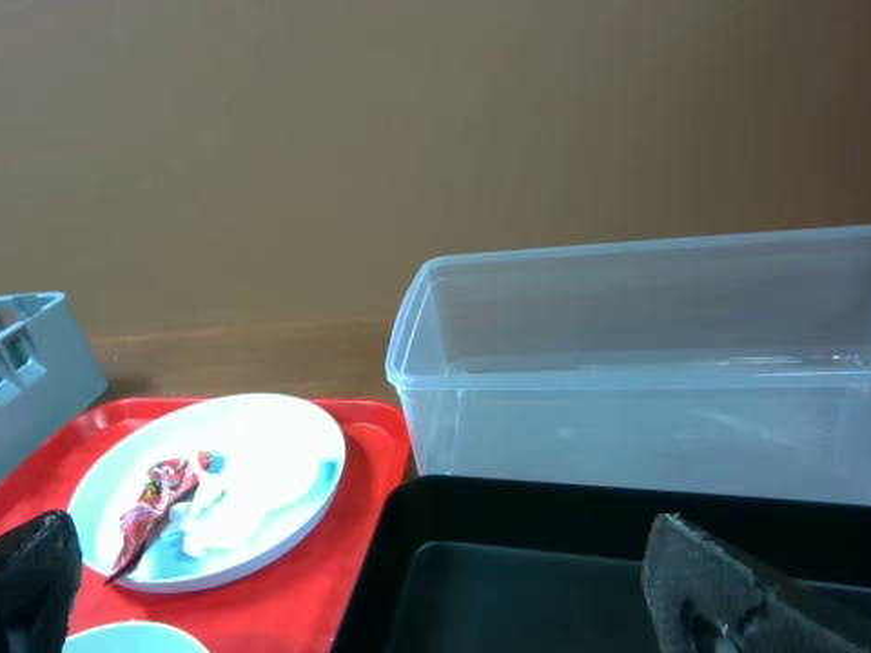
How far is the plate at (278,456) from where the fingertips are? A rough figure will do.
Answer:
Around 34 cm to the plate at (278,456).
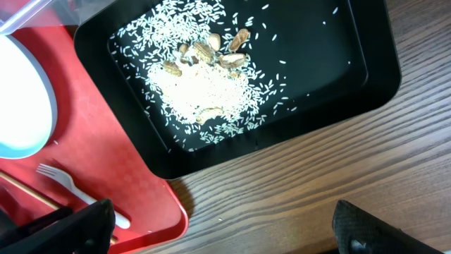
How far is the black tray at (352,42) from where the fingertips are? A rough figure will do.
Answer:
Around 22 cm to the black tray at (352,42).
